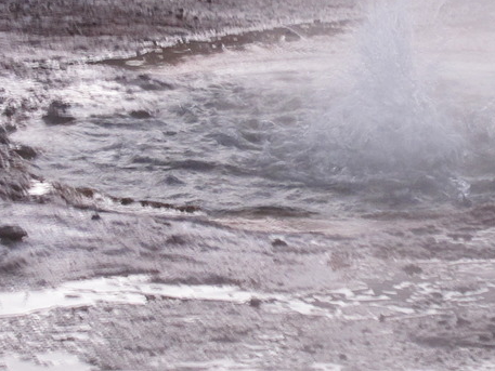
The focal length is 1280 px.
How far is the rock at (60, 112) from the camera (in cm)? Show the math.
Endpoints: (42, 117), (74, 117)
True size ≈ 10.6 cm
Size in pixels = 74 − 42 = 32 px
Distance = focal length × true size ÷ size in pixels = 1280 × 10.6 ÷ 32 = 424.0 cm
